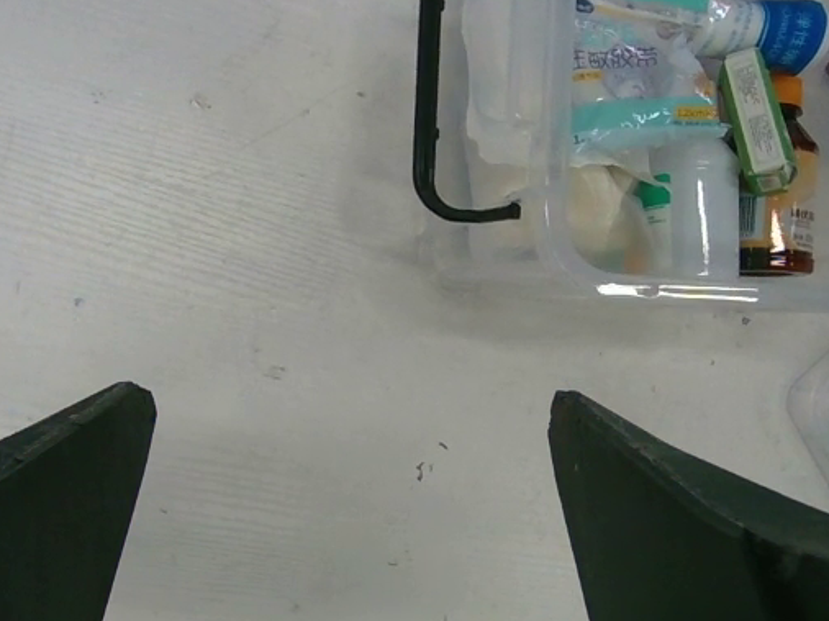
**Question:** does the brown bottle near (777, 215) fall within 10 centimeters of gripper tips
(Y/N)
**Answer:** N

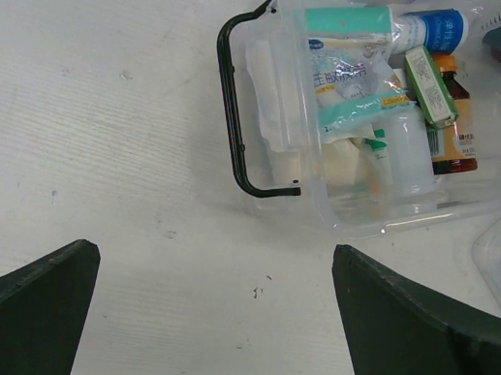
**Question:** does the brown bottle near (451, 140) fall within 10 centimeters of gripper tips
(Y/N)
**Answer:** N

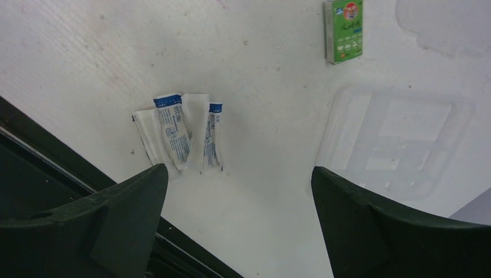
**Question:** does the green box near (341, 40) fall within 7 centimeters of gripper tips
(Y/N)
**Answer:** N

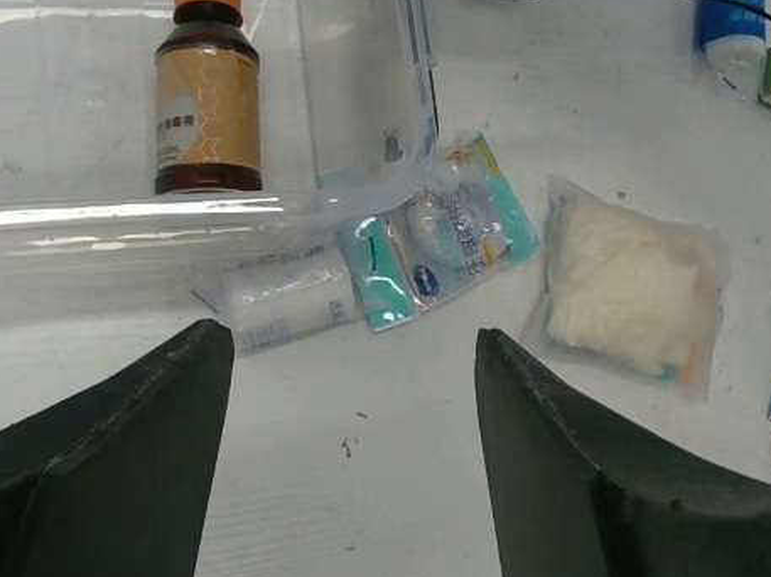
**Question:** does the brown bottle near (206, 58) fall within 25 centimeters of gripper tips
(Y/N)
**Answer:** Y

